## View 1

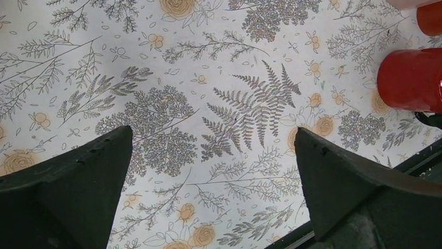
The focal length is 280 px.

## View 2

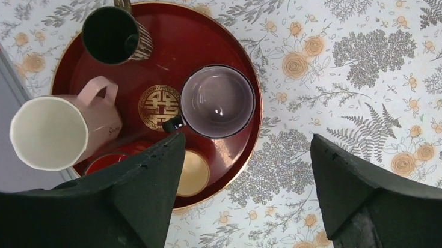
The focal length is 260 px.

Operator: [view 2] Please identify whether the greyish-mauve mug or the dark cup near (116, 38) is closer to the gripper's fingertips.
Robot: greyish-mauve mug
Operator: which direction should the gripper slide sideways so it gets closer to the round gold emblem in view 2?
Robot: left
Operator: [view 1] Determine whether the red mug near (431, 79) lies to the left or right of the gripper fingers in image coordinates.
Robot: right
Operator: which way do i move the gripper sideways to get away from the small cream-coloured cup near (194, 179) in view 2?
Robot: right
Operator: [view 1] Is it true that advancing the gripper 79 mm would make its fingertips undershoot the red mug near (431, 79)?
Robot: yes
